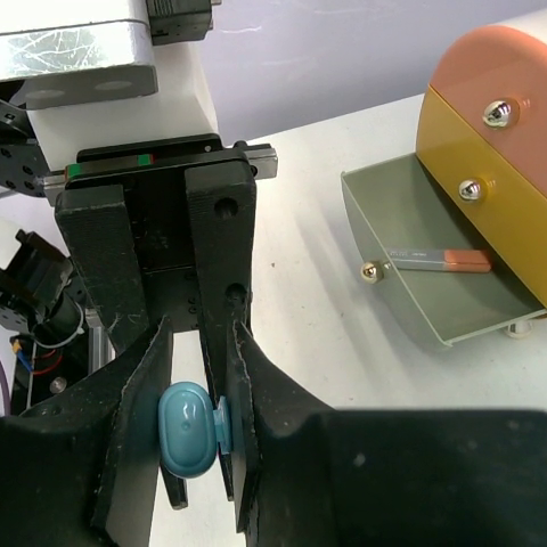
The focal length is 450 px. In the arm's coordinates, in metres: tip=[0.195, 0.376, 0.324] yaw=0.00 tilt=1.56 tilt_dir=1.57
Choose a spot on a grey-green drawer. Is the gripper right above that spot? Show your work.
Grey-green drawer: at (399, 210)
Going straight down, the gripper lands at: (210, 353)
Error right in the image ≈ 0.159 m
Error up in the image ≈ 0.290 m
Image right, in the arm's axes = (cos(yaw), sin(yaw)) = (cos(0.00), sin(0.00)) = (1.000, 0.000)
Image up, in the arm's axes = (-sin(yaw), cos(yaw)) = (0.000, 1.000)
Move = error right * image right + error up * image up = 0.159 * (1.000, 0.000) + 0.290 * (0.000, 1.000) = (0.159, 0.290) m
New position = tip + move = (0.195, 0.376) + (0.159, 0.290) = (0.354, 0.666) m
Distance to move = sqrt(0.159^2 + 0.290^2) = 0.331 m
Lined up (within 0.02 m)? 0.331 >= 0.02, so no
